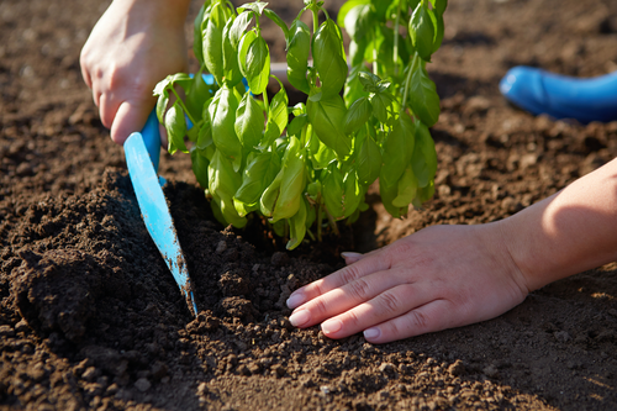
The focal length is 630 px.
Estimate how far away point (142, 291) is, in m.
0.46
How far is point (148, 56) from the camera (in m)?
0.52
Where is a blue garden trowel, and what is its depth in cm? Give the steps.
Position in the image: (157, 203)
Endpoints: (137, 133), (194, 314)
Span in pixels = √((194 - 137)² + (314 - 133)²) = 190 px
True span ≈ 14.5 cm
Distance from the camera = focal length · true span / span in pixels = 630 · 14.5 / 190 = 48.1 cm
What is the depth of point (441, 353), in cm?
44.4
